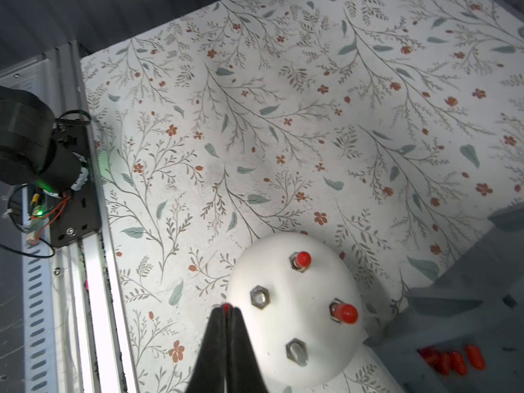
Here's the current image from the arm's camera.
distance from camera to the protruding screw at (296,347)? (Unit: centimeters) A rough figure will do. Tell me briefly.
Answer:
Around 16cm.
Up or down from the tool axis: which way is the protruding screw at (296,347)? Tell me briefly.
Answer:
It's down in the gripper's frame.
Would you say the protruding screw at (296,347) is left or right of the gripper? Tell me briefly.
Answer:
Right, that's it.
